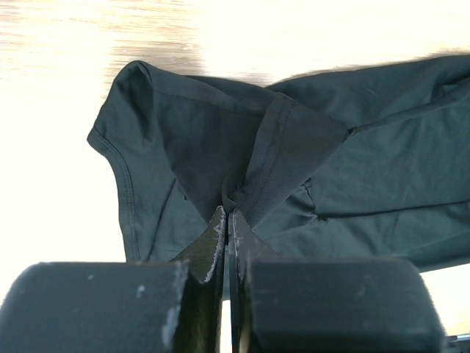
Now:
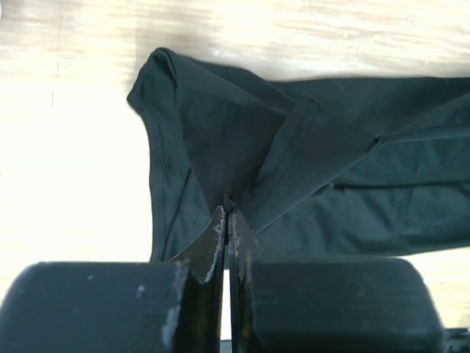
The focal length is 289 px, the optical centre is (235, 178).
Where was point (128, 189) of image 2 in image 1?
[97, 230]
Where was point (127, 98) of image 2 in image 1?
[87, 139]
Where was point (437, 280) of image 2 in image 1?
hidden
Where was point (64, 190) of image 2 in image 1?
[28, 235]
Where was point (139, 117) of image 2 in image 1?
[104, 157]
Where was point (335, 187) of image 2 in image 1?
[319, 218]
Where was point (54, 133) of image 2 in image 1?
[10, 178]
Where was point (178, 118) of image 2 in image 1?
[145, 157]
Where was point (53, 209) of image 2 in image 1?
[16, 255]
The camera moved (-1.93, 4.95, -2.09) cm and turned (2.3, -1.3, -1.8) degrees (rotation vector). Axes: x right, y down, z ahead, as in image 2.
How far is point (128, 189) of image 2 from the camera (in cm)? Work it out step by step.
In image 1: (97, 230)
Lens distortion: small
With the camera's turn undone = (97, 230) rotated by (-2.3, 1.3, 1.8) degrees = (102, 237)
Disparity in y = 237 − 189 = 48 px
Pixels from centre = 237 − 178 = 59 px
Depth = (focal length × move down − pixels from centre × move ahead) ÷ disparity = (289 × 4.95 − 59 × (-2.09)) ÷ 48 = (1430.55 − (-123.31)) ÷ 48 = 1553.86 ÷ 48 = 32.4 cm
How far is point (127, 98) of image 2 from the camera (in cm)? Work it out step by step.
In image 1: (87, 139)
Lens distortion: small
With the camera's turn undone = (87, 139) rotated by (-2.3, 1.3, 1.8) degrees = (97, 147)
Disparity in y = 147 − 98 = 49 px
Pixels from centre = 147 − 178 = -31 px
Depth = (focal length × move down − pixels from centre × move ahead) ÷ disparity = (289 × 4.95 − (-31) × (-2.09)) ÷ 49 = (1430.55 − 64.79) ÷ 49 = 1365.76 ÷ 49 = 27.9 cm
